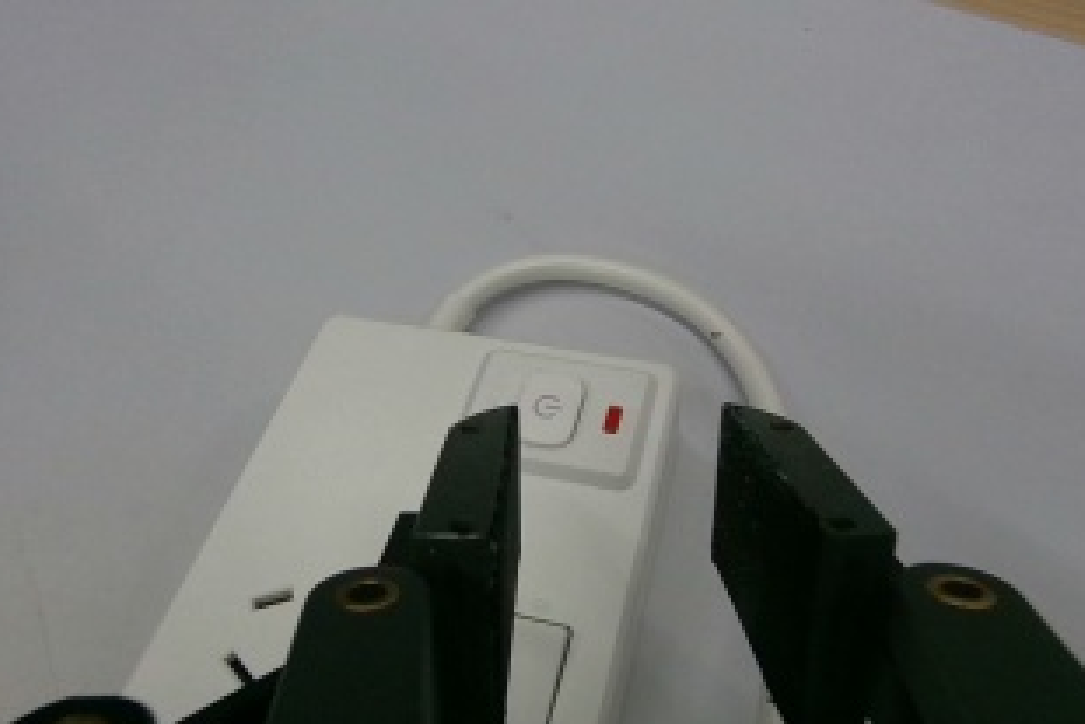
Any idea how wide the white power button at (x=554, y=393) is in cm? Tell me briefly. Roughly 1.2cm.
